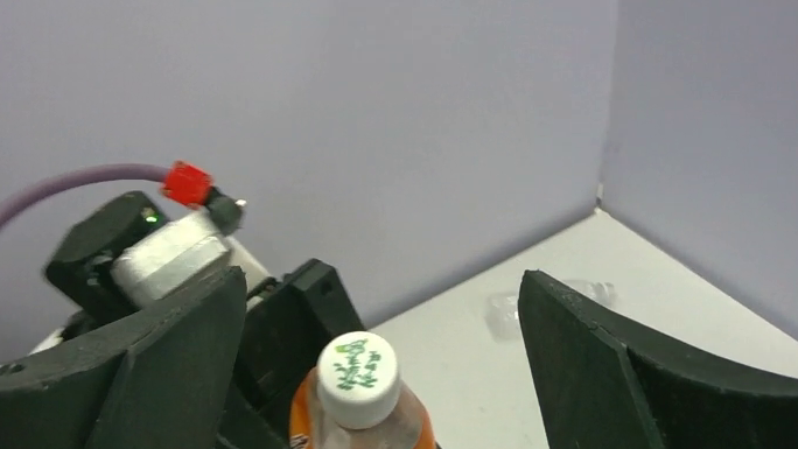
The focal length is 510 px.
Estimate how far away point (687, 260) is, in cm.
88.3
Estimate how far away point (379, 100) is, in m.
0.673
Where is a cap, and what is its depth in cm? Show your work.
Location: (358, 390)
Opposite edges: (359, 331), (359, 428)
Apparent size = 428 - 331 = 97 px
Physical size: about 3.4 cm
Distance from the camera = focal length * physical size / apparent size = 510 * 3.4 / 97 = 17.9 cm
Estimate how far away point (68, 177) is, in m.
0.536
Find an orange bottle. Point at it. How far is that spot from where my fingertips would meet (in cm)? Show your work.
Where the fingertips would meet: at (380, 273), depth: about 14.9 cm
Orange bottle: at (362, 427), depth: about 18.5 cm
Forward = object depth - fingertip depth = 18.5 - 14.9 = 3.6 cm
Right of the fingertips: about -0.7 cm
Down from the fingertips: about 6.1 cm
Distance = sqrt(forward^2 + right^2 + down^2) = sqrt(3.6^2 + (-0.7)^2 + 6.1^2) = 7.1 cm
